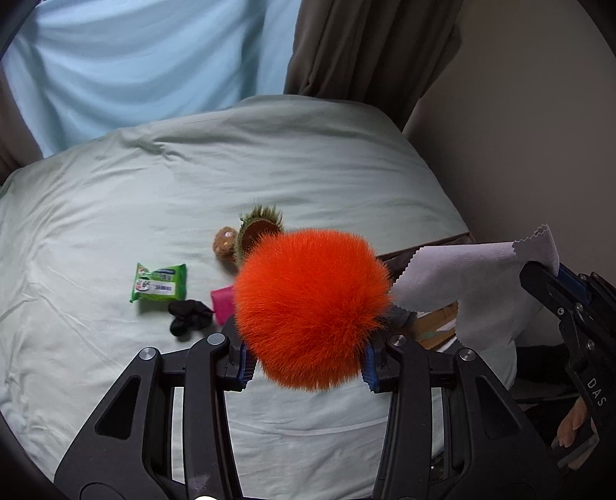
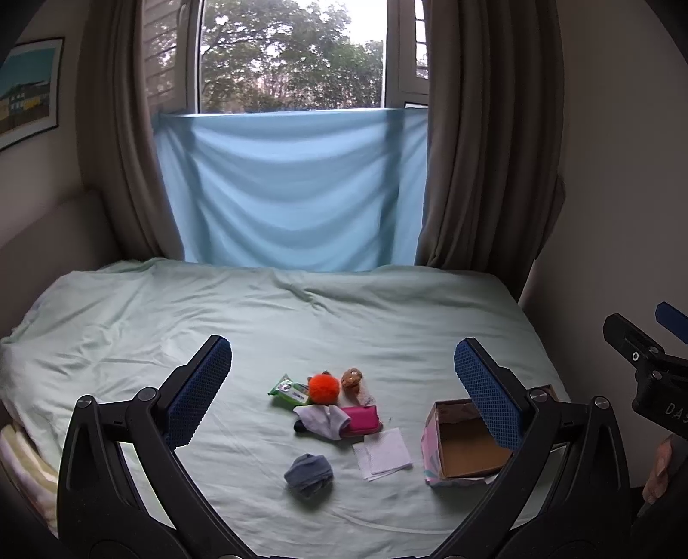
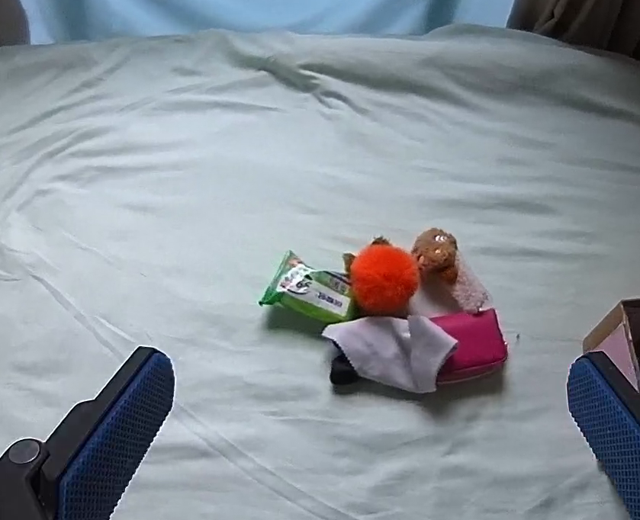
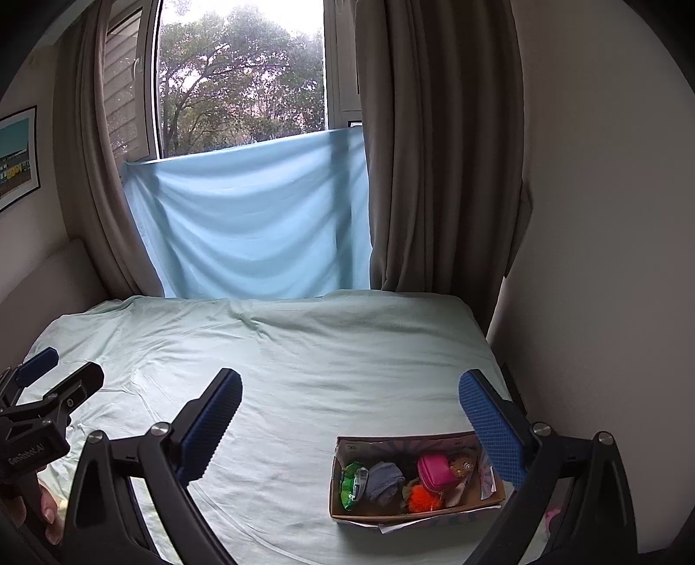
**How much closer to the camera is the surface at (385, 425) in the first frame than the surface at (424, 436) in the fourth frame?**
157 millimetres

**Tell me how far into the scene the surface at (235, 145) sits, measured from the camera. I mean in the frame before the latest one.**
about 655 millimetres

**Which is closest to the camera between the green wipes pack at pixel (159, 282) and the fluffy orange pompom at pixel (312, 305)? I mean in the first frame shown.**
the fluffy orange pompom

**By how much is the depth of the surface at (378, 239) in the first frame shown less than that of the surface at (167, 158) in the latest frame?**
410 millimetres

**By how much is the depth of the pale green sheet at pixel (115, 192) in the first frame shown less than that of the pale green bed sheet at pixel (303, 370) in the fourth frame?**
322 millimetres

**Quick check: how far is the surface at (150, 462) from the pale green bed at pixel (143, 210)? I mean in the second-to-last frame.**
about 322 millimetres

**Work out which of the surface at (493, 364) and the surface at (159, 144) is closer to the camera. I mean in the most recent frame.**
the surface at (493, 364)

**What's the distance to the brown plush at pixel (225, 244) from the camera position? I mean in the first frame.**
about 390 millimetres

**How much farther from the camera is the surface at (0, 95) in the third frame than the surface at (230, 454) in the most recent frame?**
197 millimetres

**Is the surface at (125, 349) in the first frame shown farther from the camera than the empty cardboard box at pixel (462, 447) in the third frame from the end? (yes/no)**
no

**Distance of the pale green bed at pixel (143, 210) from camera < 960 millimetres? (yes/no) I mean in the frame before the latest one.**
yes

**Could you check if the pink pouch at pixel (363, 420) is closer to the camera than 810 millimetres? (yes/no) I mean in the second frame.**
yes

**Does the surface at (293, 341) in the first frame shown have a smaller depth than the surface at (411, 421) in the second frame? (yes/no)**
yes

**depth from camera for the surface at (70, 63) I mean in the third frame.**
about 762 millimetres

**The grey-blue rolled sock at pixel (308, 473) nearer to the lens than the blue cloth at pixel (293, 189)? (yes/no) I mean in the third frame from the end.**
yes

